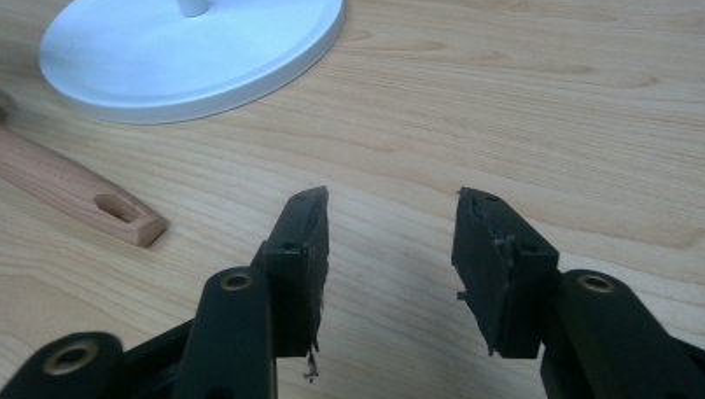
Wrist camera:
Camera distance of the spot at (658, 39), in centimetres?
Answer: 22.7 cm
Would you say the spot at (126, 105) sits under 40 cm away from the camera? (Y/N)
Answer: Y
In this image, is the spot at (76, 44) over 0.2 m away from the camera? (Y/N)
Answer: Y
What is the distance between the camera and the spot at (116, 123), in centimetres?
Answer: 22.1 cm
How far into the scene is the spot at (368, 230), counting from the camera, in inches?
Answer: 6.6 in
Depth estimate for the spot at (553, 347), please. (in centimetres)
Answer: 7.0 cm
